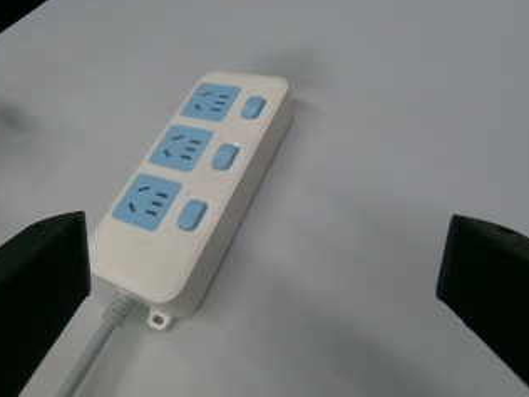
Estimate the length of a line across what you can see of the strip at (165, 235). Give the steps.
True span ≈ 7.3 cm
Edge pixels: (111, 208), (219, 262)
Apparent span = √((219 − 111)² + (262 − 208)²) = 121 px
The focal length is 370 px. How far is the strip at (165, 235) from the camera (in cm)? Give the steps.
Depth = focal length × true span / apparent span = 370 × 7.3 / 121 = 22.3 cm
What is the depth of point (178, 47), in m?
0.353
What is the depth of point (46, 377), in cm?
20.4
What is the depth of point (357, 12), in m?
0.308
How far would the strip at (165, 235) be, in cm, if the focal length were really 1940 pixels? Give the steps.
Depth = focal length × true span / apparent span = 1940 × 7.3 / 121 = 117.0 cm
